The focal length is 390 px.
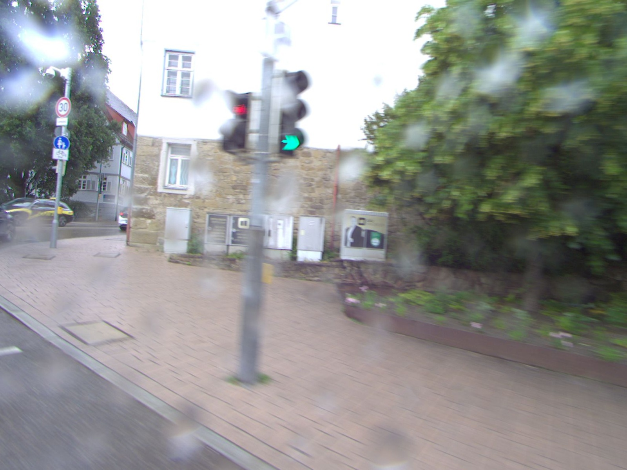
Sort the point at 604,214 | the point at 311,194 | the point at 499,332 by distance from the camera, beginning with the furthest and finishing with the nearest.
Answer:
the point at 311,194 → the point at 604,214 → the point at 499,332

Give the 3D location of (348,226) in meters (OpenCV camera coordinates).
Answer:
(1.11, -0.24, 12.45)

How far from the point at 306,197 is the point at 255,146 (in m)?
9.62

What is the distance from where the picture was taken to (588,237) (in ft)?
17.8

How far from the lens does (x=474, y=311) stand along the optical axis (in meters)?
6.82

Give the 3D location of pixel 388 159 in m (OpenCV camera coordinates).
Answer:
(1.21, -1.17, 6.28)

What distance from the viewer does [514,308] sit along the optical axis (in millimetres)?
7257

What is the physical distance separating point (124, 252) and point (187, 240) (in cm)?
188

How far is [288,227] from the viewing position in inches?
495

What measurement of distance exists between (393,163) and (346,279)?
5.43 m

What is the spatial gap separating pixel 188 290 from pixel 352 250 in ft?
20.0

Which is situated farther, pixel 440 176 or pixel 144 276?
pixel 144 276

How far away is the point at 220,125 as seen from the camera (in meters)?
3.60

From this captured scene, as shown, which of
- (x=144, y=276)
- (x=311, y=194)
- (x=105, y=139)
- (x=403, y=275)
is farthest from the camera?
(x=105, y=139)

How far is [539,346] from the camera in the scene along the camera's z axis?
16.8 ft

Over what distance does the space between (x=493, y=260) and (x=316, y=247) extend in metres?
5.25

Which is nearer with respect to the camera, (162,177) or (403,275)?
(403,275)

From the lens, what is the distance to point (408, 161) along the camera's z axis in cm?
608

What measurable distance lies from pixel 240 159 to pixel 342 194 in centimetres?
973

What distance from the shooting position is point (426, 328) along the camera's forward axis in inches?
231

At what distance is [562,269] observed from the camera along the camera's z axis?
11.4 meters

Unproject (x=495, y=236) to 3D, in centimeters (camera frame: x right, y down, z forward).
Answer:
(519, 4, 1108)

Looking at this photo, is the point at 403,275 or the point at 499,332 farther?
the point at 403,275
